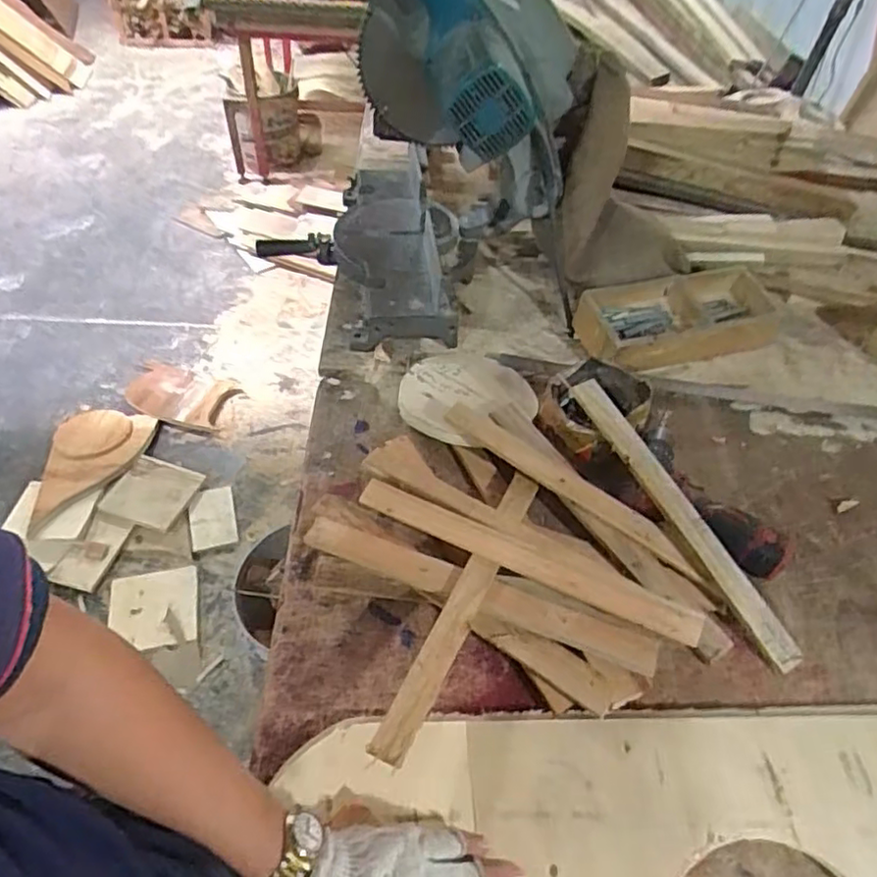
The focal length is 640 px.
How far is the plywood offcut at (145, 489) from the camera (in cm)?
166.4
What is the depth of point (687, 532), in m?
0.69
